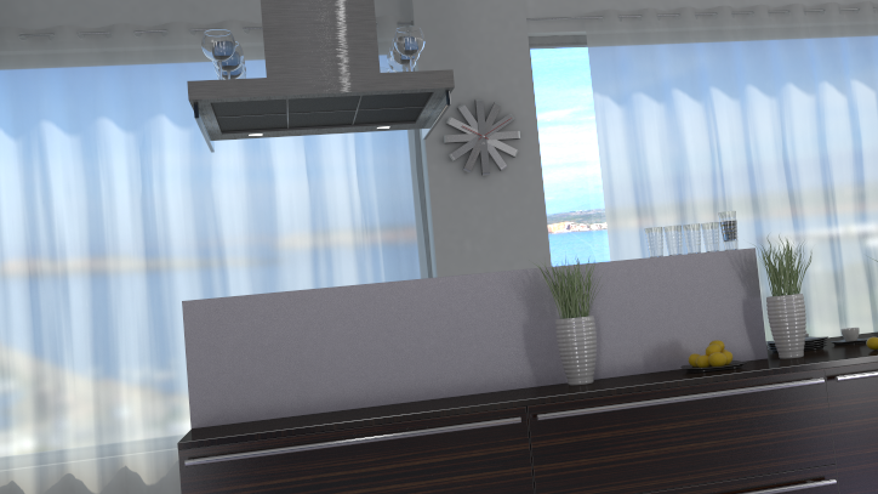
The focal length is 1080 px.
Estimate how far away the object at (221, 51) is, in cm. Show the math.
Edge pixels: (206, 30), (232, 77)
True span: about 20.6 cm
Span in pixels = sqrt((232 - 206)^2 + (77 - 30)^2) = 54 px
Distance = focal length * true span / span in pixels = 1080 * 20.6 / 54 = 412.0 cm
